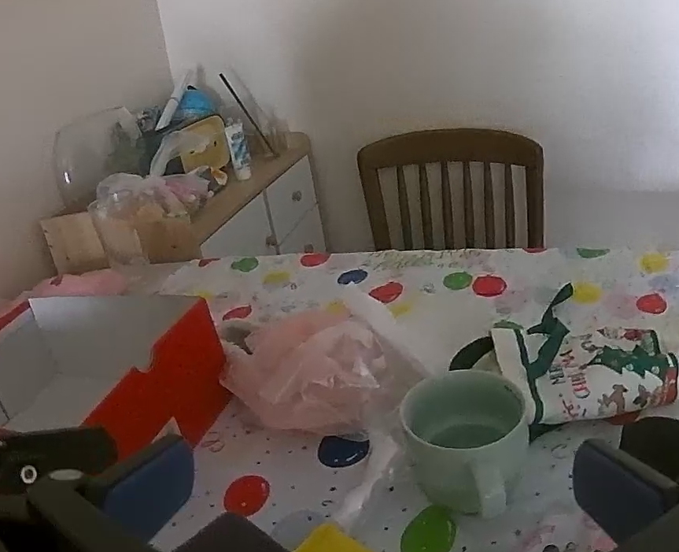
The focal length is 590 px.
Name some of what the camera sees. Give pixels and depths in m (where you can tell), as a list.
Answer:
- wooden chair (451, 190): 1.357 m
- green mug (463, 439)
- empty red box (116, 368)
- Christmas-print cloth bag (588, 376): 0.425 m

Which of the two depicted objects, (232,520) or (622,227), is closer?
(232,520)

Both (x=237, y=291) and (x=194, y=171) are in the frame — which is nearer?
(x=237, y=291)

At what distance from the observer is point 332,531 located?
0.369 metres

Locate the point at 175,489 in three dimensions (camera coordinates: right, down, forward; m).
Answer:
(-0.039, 0.049, 0.127)

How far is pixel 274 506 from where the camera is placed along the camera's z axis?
0.416m

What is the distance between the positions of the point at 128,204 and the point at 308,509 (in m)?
0.630

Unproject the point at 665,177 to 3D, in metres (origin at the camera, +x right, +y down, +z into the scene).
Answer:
(0.763, -0.242, 1.222)

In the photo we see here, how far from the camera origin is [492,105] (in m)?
1.276

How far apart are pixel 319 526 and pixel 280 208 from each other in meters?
0.931

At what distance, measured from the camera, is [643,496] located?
0.094 metres

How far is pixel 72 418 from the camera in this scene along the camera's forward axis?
1.872 ft

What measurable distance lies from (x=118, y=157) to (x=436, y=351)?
78.8 centimetres

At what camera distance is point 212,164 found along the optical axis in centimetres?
119.1

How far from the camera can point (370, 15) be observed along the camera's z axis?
1.259 meters

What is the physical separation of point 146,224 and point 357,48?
68.6 cm

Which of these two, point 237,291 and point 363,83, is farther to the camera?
point 363,83

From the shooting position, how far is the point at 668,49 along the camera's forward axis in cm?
108.9
